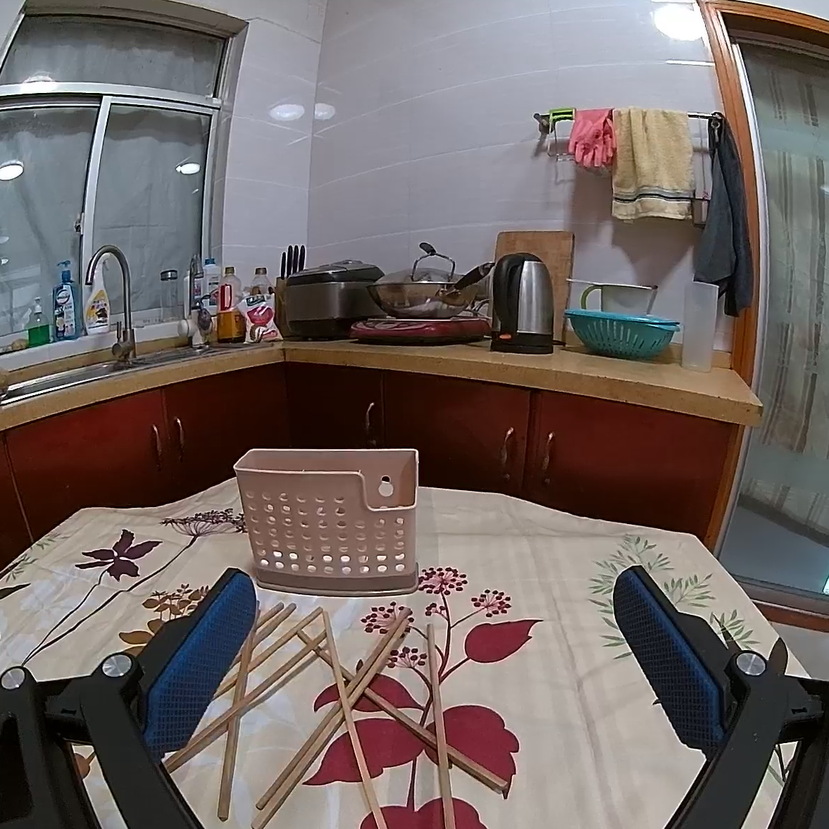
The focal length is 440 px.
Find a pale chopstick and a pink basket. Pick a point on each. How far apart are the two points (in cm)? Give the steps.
Pale chopstick: pixel (433, 668), depth: about 35.4 cm
Pink basket: pixel (331, 519), depth: about 41.9 cm
Gap in the image plane: about 16.2 cm
Depth gap = 41.9 - 35.4 = 6.5 cm
Straight-line distance = sqrt(gap in the image plane^2 + depth gap^2) = sqrt(16.2^2 + 6.5^2) = 17.5 cm
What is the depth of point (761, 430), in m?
1.174
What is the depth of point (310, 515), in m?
0.417
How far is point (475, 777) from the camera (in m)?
0.244
